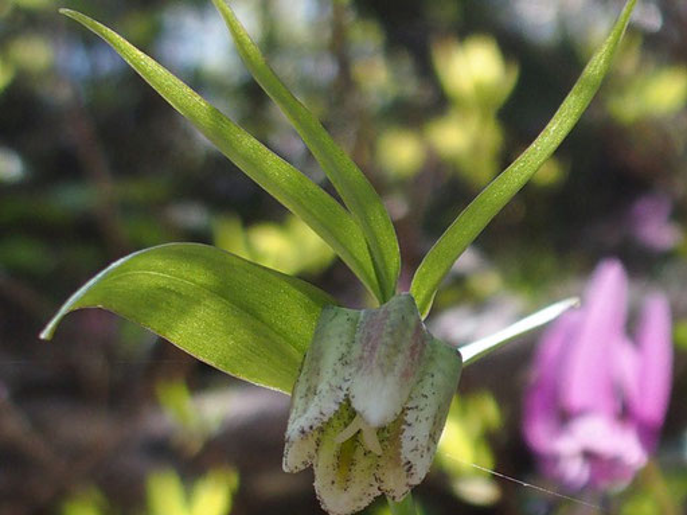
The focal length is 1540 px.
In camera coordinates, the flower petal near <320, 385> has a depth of 0.17 metres.
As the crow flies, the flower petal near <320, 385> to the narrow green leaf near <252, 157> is 0.03 metres.
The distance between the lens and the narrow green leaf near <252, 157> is 0.17 metres.
